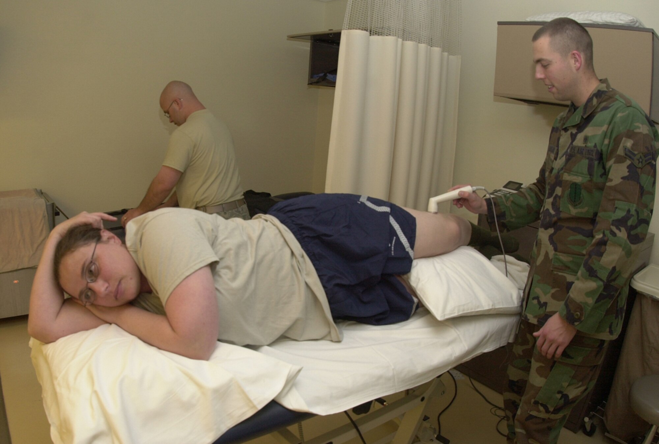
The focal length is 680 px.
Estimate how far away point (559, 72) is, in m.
2.34
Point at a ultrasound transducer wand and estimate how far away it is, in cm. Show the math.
Pixel: (449, 197)
Opposite edges: (427, 205), (482, 186)
Span in the image = √((482 - 427)² + (205 - 186)²) = 58 px
Actual span ≈ 22.3 cm
Depth = focal length · actual span / span in the image = 680 · 22.3 / 58 = 261.4 cm
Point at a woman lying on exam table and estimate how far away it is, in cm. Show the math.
Pixel: (238, 273)
Opposite edges: (31, 296), (466, 244)
Span in the image = √((466 - 31)² + (296 - 244)²) = 438 px
Actual span ≈ 140.6 cm
Depth = focal length · actual span / span in the image = 680 · 140.6 / 438 = 218.3 cm
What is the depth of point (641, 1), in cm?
310.4
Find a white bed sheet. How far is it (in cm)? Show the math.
Pixel: (247, 377)
Opposite edges: (46, 404), (512, 333)
Span in the image = √((512 - 46)² + (404 - 333)²) = 471 px
Actual span ≈ 137.1 cm
Depth = focal length · actual span / span in the image = 680 · 137.1 / 471 = 197.9 cm
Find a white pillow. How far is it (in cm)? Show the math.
Pixel: (463, 284)
Opposite edges: (408, 274), (520, 296)
Span in the image = √((520 - 408)² + (296 - 274)²) = 114 px
Actual span ≈ 41.5 cm
Depth = focal length · actual span / span in the image = 680 · 41.5 / 114 = 247.5 cm
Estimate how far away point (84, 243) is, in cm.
205.1
